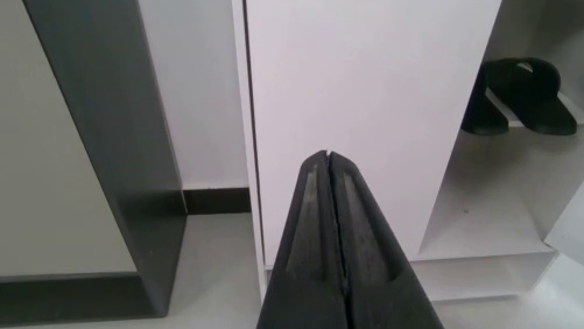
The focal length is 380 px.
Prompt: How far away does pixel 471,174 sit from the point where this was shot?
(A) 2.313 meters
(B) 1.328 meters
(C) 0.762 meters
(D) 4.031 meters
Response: C

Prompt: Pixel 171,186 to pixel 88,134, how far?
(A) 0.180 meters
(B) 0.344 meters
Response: B

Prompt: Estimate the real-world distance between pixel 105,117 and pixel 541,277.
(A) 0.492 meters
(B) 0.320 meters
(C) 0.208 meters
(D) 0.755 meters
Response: D

